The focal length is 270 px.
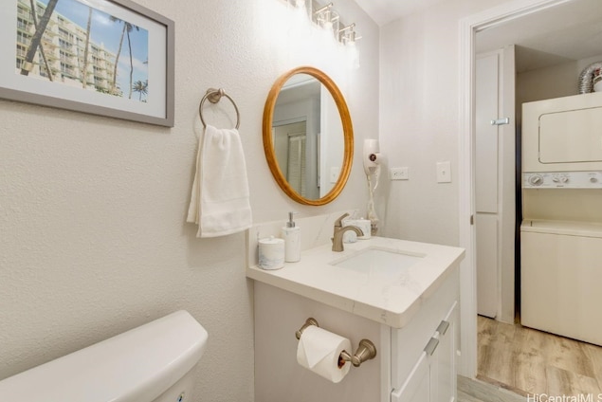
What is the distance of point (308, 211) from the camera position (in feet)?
4.05

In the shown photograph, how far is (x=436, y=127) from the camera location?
1.58 meters

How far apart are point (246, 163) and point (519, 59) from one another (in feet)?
9.55

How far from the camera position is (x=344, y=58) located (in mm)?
1450

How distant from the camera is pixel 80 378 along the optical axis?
0.48m

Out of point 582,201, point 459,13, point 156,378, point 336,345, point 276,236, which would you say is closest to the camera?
point 156,378

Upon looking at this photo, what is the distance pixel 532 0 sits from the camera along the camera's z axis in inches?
51.1

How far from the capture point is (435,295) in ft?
3.00

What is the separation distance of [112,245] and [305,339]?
55 cm

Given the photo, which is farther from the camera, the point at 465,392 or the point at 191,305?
the point at 465,392

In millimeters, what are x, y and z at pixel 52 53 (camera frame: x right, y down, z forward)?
(-536, -318, 574)

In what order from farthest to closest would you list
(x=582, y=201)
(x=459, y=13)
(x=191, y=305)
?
(x=582, y=201) → (x=459, y=13) → (x=191, y=305)

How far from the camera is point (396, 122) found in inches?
68.2

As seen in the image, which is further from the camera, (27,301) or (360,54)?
(360,54)

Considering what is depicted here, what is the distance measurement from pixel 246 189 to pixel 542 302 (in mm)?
2420

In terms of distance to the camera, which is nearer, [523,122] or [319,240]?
[319,240]

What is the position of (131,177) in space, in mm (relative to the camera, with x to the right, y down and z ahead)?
(-442, -61, 693)

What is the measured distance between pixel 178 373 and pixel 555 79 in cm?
366

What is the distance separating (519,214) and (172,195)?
10.4ft

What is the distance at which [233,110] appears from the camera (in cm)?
93

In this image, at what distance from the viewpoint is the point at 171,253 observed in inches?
30.4

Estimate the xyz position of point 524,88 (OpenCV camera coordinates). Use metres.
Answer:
(2.27, -1.14, 2.69)

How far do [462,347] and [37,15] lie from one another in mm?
2146
